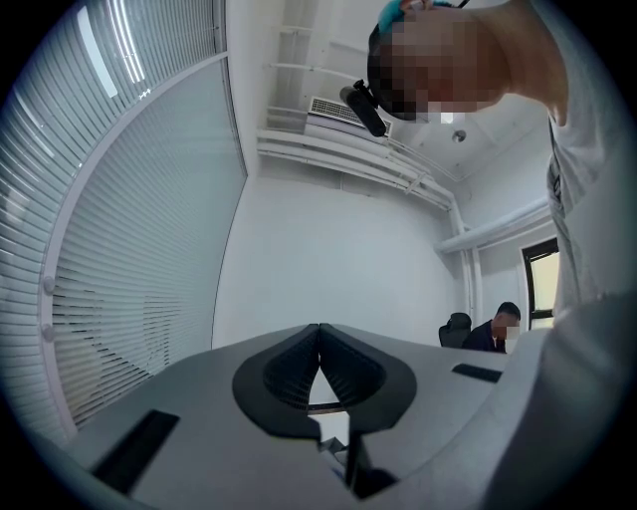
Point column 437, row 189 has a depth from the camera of 1.72 meters.
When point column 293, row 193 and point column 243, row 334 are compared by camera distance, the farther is point column 293, row 193.
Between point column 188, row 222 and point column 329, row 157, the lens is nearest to point column 188, row 222.
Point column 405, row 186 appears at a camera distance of 1.79 meters.
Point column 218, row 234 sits 1.03 meters from the camera.
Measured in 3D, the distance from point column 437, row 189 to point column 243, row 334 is 2.93 meters.
